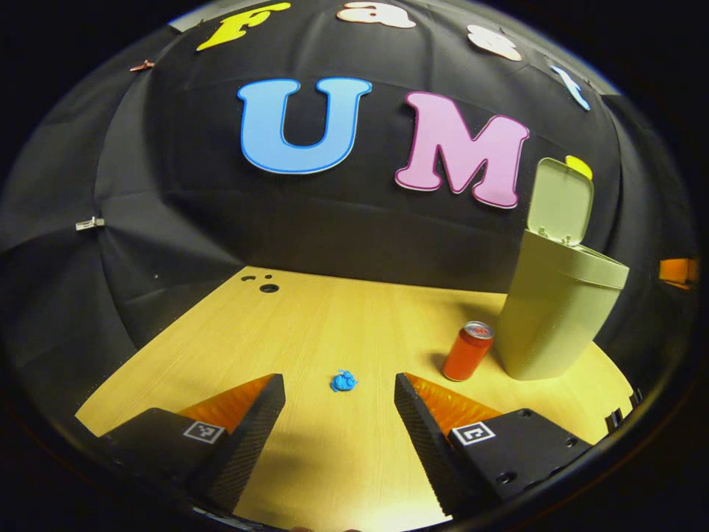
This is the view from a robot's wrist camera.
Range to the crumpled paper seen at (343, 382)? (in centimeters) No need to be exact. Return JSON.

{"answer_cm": 32}

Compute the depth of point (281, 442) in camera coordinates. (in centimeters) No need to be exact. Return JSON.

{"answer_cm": 20}

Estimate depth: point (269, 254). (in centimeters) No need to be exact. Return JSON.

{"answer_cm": 67}

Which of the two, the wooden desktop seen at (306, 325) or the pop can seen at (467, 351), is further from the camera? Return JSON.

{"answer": "wooden desktop"}

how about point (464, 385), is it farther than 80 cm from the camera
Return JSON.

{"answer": false}

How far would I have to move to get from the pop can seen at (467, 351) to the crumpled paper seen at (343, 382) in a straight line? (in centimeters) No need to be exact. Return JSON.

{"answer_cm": 20}

